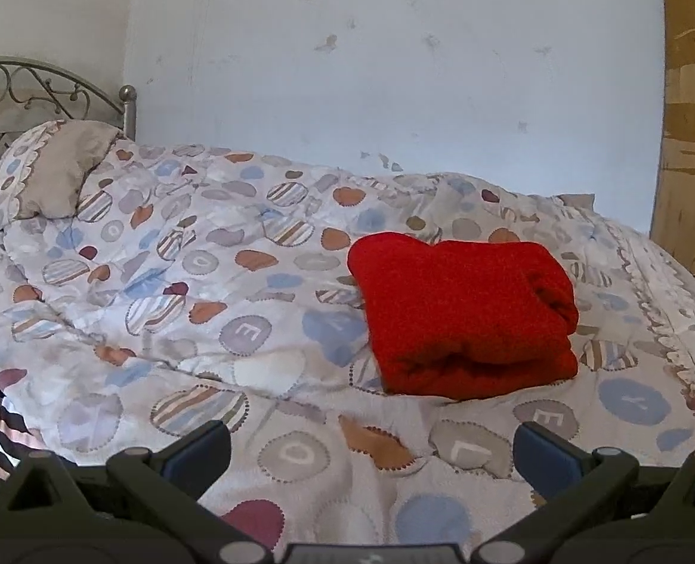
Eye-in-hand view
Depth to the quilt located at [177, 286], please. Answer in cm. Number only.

55.7

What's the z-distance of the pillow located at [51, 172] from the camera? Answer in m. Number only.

0.744

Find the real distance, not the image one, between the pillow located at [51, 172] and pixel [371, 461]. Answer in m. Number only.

0.860

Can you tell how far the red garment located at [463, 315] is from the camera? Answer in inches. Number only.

13.1

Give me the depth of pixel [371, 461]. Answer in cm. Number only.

27.4

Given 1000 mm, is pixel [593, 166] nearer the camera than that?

no

